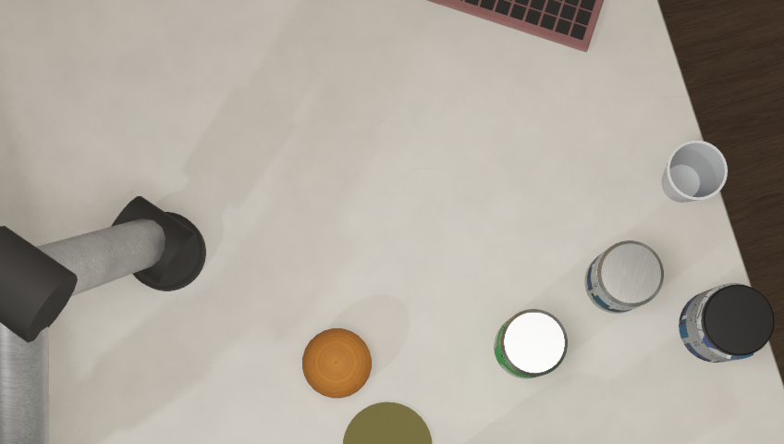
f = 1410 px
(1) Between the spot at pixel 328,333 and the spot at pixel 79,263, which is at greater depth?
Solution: spot at pixel 328,333
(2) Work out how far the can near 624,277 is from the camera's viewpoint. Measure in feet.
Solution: 5.1
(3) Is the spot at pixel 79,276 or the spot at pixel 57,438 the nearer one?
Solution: spot at pixel 79,276
